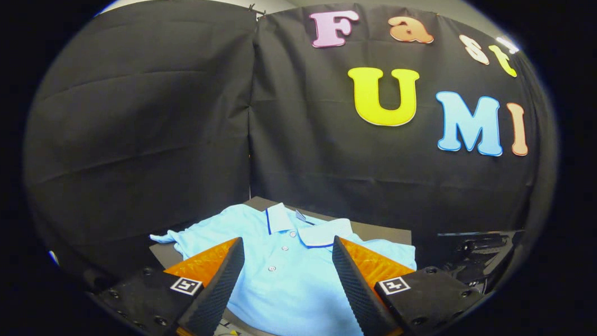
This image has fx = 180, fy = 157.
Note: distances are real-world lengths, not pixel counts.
- point-to-point distance the spot at pixel (193, 192)–the spot at pixel (144, 109): 17.4 inches
- distance camera to the spot at pixel (310, 165): 33.5 inches
- foreground pick, the spot at pixel (193, 192) vs the spot at pixel (281, 235): the spot at pixel (281, 235)
- the spot at pixel (273, 153) z-depth: 33.4 inches
